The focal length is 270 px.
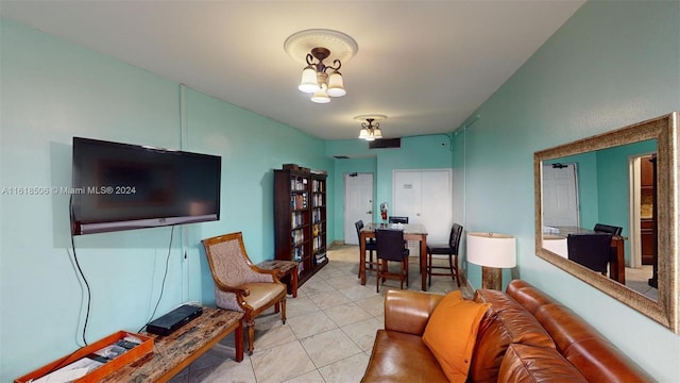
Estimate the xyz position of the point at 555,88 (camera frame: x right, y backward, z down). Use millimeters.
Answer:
(1371, -1744, -653)

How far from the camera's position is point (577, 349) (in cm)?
116

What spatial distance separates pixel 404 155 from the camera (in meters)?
5.74

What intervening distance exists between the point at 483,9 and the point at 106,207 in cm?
267

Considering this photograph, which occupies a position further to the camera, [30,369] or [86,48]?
[86,48]

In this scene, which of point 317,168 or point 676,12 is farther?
point 317,168

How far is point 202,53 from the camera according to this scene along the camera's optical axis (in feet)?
6.76

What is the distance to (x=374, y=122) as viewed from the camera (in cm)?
425

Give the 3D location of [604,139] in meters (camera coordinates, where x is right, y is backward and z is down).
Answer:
(1.23, -1.27, -0.24)

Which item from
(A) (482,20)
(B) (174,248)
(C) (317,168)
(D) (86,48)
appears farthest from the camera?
(C) (317,168)

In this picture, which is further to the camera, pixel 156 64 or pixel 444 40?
pixel 156 64

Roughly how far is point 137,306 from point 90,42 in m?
2.03

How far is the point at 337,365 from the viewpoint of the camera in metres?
2.32

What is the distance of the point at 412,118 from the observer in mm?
4121

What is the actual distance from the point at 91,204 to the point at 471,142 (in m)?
4.21

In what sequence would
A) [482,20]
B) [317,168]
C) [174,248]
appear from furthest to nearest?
1. [317,168]
2. [174,248]
3. [482,20]

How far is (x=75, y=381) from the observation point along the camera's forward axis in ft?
4.92

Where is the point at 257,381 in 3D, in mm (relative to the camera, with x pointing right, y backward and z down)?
(-639, -2125, 1473)

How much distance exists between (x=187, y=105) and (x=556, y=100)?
10.2 feet

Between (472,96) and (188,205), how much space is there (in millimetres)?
3126

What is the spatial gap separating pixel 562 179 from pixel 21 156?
326 cm

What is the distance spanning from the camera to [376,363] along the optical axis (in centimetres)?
162

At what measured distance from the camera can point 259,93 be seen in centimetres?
295
